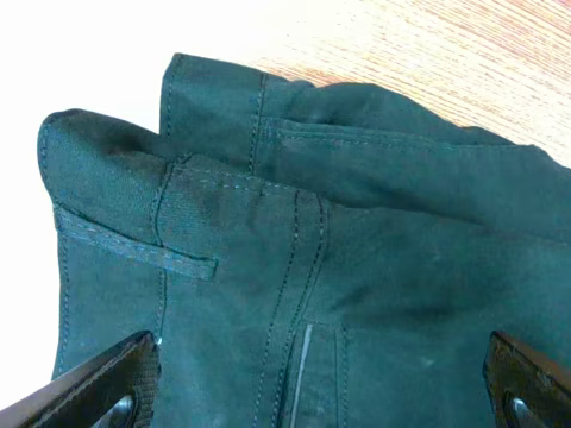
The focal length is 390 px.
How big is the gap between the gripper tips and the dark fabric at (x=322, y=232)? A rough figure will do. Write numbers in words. Three inches
